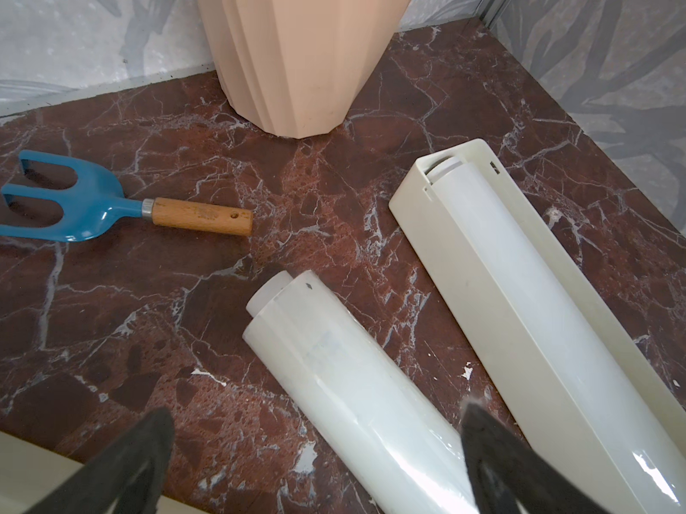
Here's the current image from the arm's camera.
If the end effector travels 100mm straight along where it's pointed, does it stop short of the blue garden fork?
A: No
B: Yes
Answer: B
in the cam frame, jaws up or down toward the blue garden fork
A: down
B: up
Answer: B
